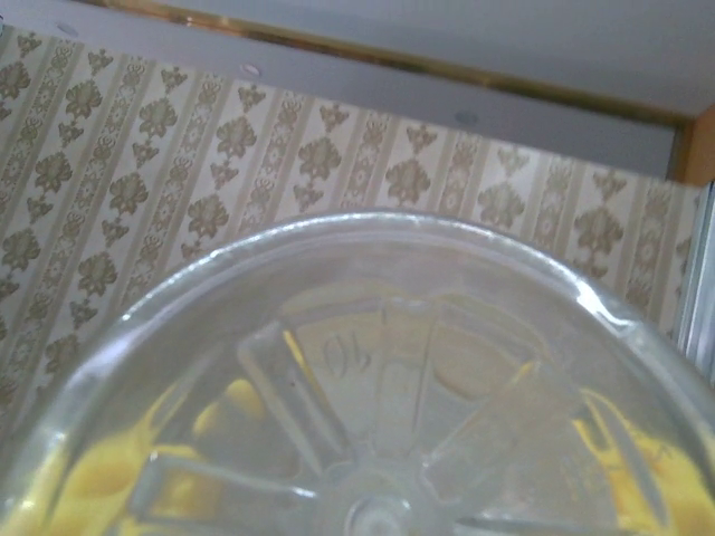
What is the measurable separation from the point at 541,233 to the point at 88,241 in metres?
0.694

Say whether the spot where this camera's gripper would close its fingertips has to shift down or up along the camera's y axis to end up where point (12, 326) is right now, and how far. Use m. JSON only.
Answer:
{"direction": "down", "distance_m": 0.056}

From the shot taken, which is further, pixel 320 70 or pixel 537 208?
pixel 320 70

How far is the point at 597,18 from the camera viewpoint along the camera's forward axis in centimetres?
160.2

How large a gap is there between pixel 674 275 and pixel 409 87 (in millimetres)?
1896

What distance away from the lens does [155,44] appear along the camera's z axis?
2436mm

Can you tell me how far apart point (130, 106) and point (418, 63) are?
181.5 centimetres

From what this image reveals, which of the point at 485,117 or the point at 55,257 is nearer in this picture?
the point at 55,257

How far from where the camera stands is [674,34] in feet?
5.160

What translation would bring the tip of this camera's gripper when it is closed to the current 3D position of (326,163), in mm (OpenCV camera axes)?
(-54, -196, 581)

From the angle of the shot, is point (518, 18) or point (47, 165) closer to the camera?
point (47, 165)

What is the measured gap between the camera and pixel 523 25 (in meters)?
1.738

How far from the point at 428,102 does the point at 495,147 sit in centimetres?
170.5

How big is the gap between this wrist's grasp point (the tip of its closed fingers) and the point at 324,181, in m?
0.603

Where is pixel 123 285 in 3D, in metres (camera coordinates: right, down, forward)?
(-0.366, 0.027, 0.669)

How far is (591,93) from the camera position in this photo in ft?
6.700

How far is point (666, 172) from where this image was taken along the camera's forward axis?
6.728 feet

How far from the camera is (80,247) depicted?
0.685m

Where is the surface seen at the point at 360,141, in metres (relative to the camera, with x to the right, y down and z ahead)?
(-0.001, -0.196, 0.676)

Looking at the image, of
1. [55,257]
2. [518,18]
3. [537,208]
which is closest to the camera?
[537,208]

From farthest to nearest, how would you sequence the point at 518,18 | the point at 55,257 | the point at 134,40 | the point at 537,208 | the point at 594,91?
the point at 134,40, the point at 594,91, the point at 518,18, the point at 55,257, the point at 537,208

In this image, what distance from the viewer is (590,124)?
83.14 inches

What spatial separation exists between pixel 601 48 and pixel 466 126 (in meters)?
0.650

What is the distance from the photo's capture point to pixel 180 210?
682 mm

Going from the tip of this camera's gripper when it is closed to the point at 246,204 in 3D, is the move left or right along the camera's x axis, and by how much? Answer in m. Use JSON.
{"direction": "left", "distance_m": 0.178}

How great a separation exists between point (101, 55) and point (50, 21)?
8.162ft

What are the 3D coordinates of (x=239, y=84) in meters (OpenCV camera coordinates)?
(-0.198, -0.300, 0.711)
